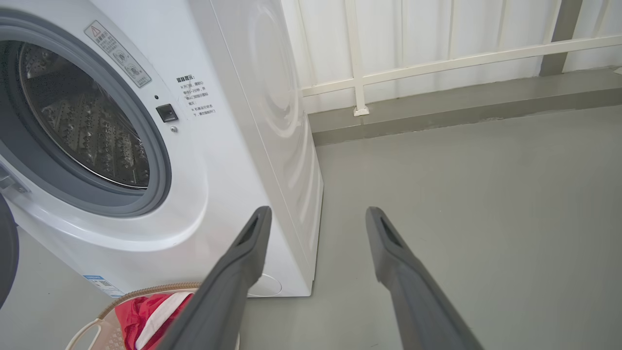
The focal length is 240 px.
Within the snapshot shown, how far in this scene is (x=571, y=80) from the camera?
0.905 metres

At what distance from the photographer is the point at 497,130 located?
87.6cm

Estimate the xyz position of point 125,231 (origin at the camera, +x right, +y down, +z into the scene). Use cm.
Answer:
(-38.5, 11.8, 48.3)

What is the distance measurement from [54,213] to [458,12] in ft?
4.585

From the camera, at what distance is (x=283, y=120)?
1.566ft

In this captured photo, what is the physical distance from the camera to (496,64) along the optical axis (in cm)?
102.2

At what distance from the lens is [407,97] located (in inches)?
44.86

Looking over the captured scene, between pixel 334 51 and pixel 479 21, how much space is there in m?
0.585

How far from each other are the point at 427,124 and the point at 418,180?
351 mm

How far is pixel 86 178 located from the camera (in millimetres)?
481

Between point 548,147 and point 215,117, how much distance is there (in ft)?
3.271

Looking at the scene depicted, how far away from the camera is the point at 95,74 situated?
0.950ft

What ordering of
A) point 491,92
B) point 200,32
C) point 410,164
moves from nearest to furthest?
1. point 200,32
2. point 410,164
3. point 491,92

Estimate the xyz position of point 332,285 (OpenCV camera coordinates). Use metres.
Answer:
(0.052, 0.263, 0.559)

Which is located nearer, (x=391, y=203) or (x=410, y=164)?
(x=391, y=203)

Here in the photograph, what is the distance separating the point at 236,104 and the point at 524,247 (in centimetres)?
66.7

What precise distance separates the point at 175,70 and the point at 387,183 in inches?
27.21

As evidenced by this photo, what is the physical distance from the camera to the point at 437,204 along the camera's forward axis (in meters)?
0.678

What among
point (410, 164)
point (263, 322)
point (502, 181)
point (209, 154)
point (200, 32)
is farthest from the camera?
point (410, 164)

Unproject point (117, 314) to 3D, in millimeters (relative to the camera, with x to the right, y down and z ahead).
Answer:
(-393, 286, 466)

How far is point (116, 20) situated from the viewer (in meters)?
0.242

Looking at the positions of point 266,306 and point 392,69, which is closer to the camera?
point 266,306

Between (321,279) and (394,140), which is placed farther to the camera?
(394,140)
